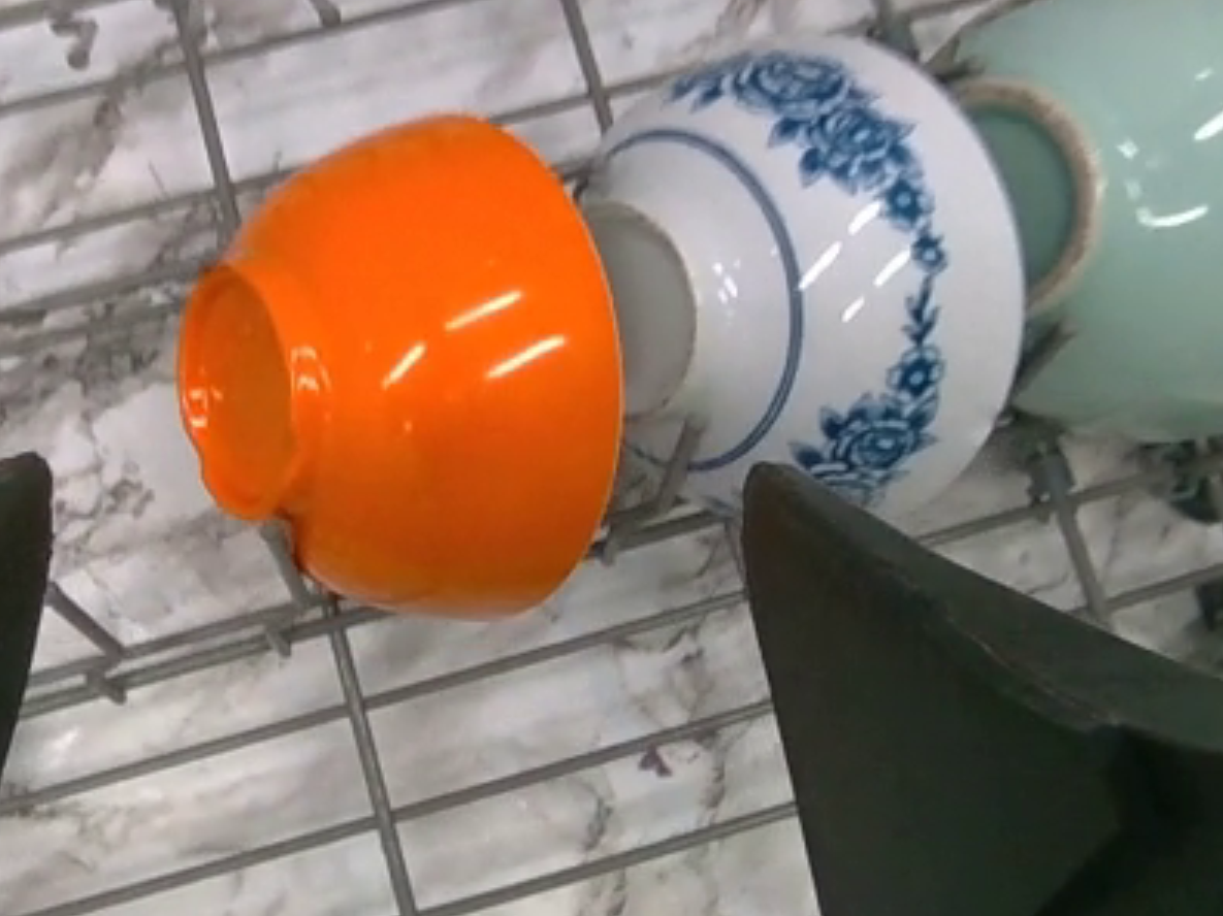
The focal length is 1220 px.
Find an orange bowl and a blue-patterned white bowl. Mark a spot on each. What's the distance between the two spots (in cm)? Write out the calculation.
Orange bowl: at (400, 335), depth: about 23.5 cm
Blue-patterned white bowl: at (794, 211), depth: about 24.0 cm
Gap in the image plane: about 8.1 cm
Depth gap = 24.0 - 23.5 = 0.5 cm
Total distance = sqrt(gap in the image plane^2 + depth gap^2) = sqrt(8.1^2 + 0.5^2) = 8.1 cm
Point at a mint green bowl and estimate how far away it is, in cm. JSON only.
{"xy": [1199, 128], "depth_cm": 24.3}
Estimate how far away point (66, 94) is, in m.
0.38
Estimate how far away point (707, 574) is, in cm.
35.5
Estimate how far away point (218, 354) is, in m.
0.26
